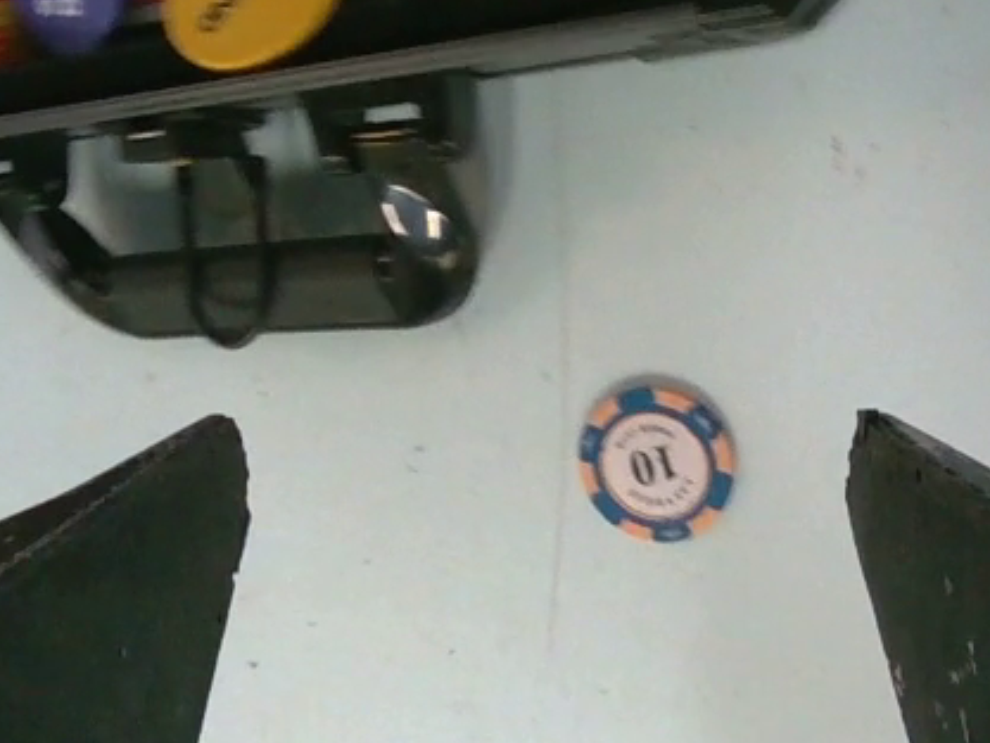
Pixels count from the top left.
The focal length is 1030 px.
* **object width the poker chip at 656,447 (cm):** 3.9
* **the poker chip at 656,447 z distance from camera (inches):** 10.1
